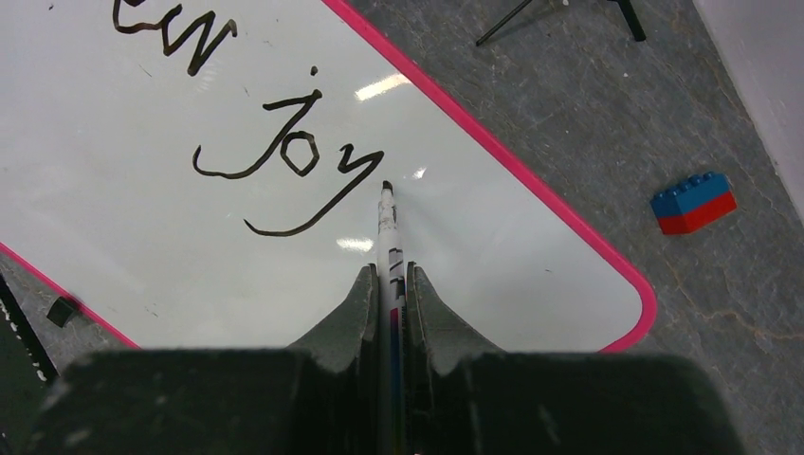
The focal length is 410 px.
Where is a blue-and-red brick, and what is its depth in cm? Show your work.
Position in the image: (690, 204)
Endpoints: (682, 182), (704, 225)
Size in the image = √((704 - 682)² + (225 - 182)²) = 48 px
Actual size ≈ 4.7 cm
Distance = focal length × actual size / size in the image = 410 × 4.7 / 48 = 40.1 cm
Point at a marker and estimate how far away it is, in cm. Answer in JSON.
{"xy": [389, 245], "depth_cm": 14.9}
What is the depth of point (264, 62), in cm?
18.1
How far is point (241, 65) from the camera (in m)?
0.184
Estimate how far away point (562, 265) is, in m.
0.187
